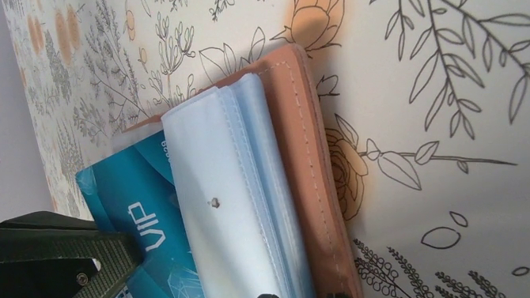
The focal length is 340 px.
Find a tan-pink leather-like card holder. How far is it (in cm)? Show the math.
Pixel: (281, 69)
Opposite edges: (256, 60), (358, 274)
Apparent size = sqrt((358 - 256)^2 + (274 - 60)^2) = 237 px
True size: about 6.3 cm
Depth = focal length * true size / apparent size = 340 * 6.3 / 237 = 9.0 cm
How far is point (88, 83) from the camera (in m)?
0.249
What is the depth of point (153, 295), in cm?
14.7
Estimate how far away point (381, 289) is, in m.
0.087
